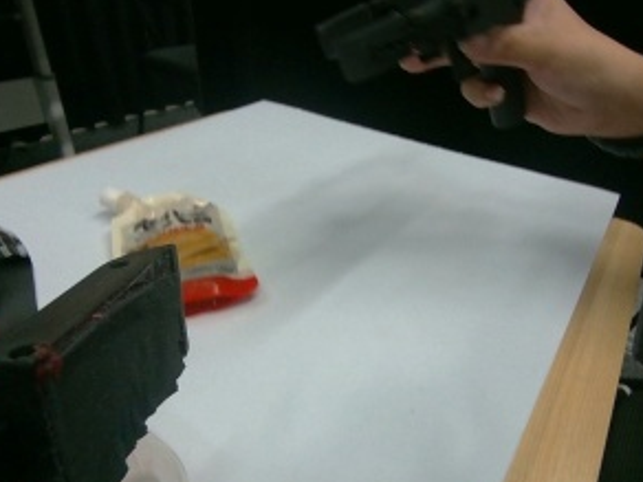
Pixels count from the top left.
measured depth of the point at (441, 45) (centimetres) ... 27.6
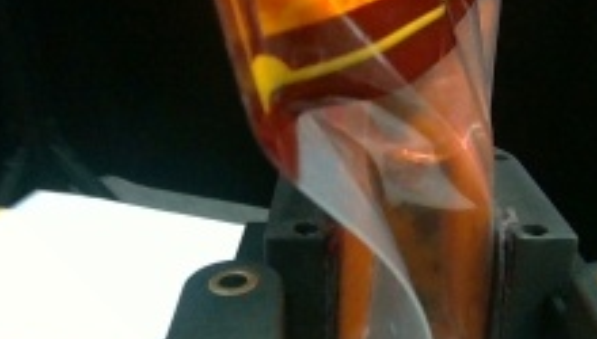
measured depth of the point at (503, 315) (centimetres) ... 7.4
